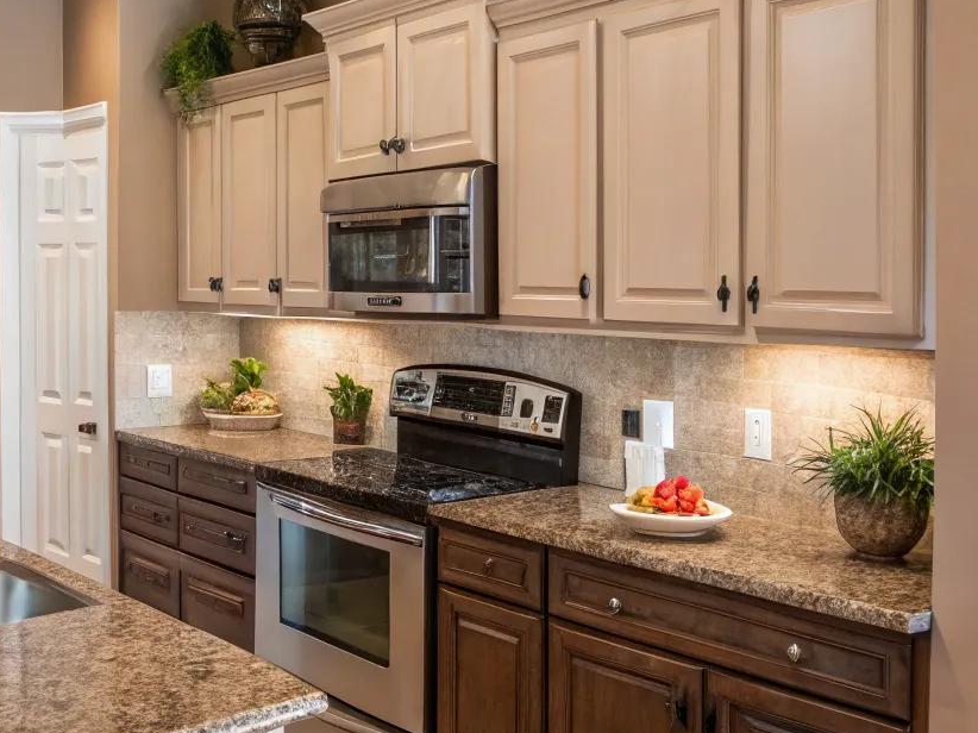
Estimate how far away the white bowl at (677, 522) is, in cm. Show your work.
Edges: (612, 515), (731, 515)
True size ≈ 27.2 cm
Apparent size = 731 - 612 = 119 px
Focal length ≈ 1220 px
Depth = focal length × true size / apparent size = 1220 × 27.2 / 119 = 278.9 cm
